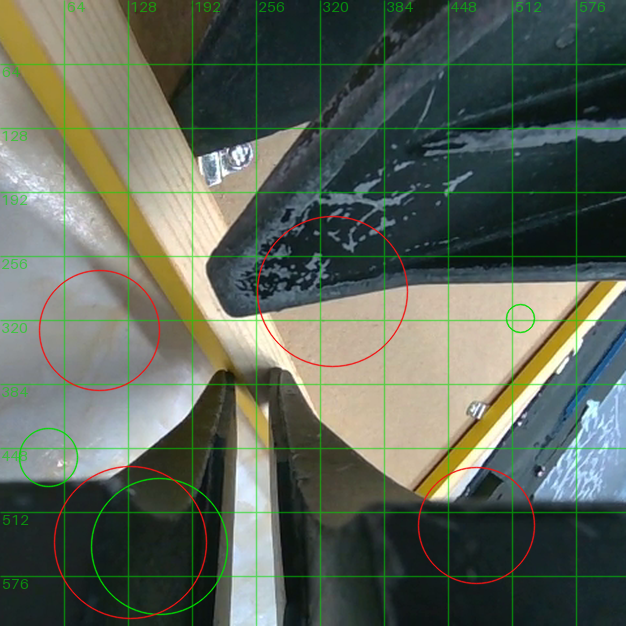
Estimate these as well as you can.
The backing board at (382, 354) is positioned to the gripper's right.
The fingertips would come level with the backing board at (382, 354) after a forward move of 36 mm.
